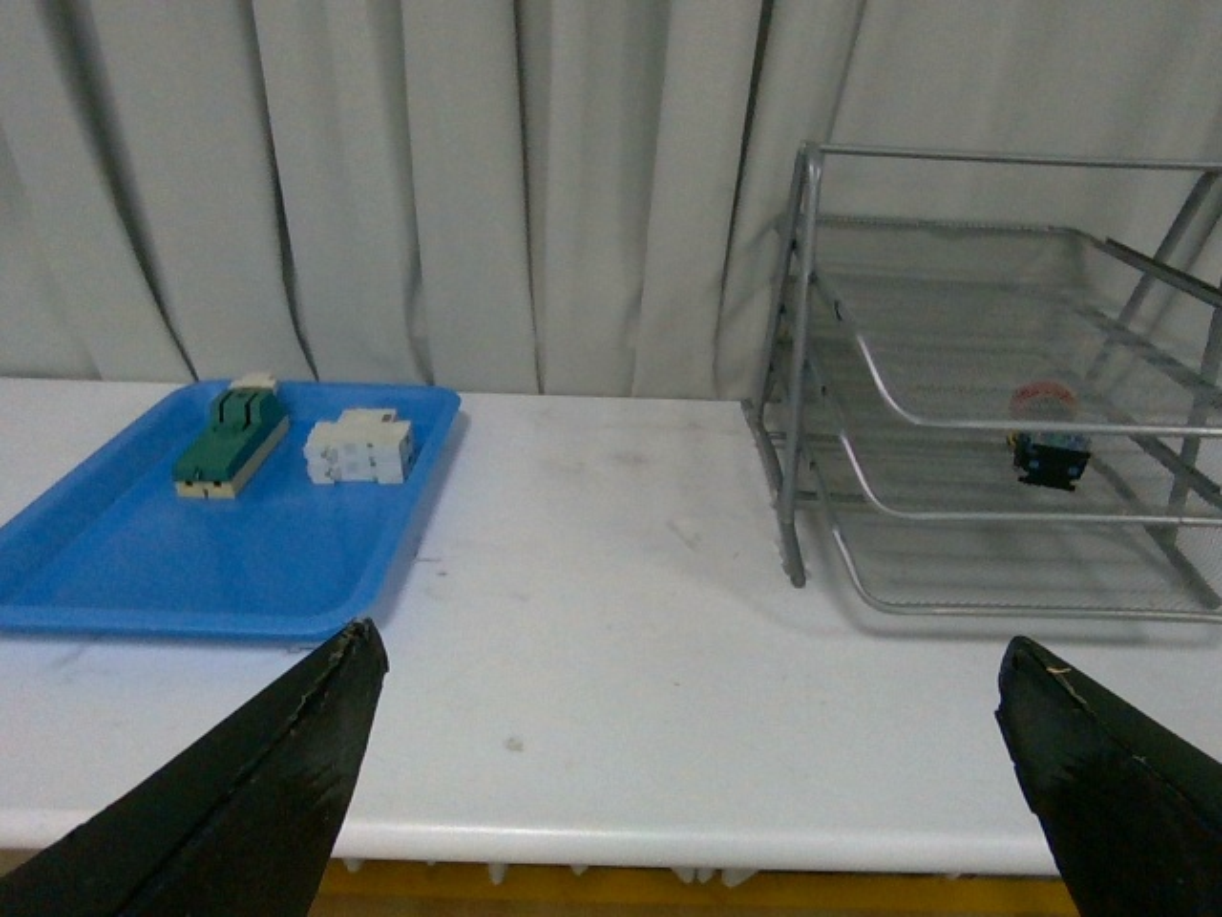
[request] I need the 3D location of the white component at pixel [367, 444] in the camera's coordinate frame (x right, y up, z forward). What is it in inches?
[reply] (-7.8, 0.8, 24.3)
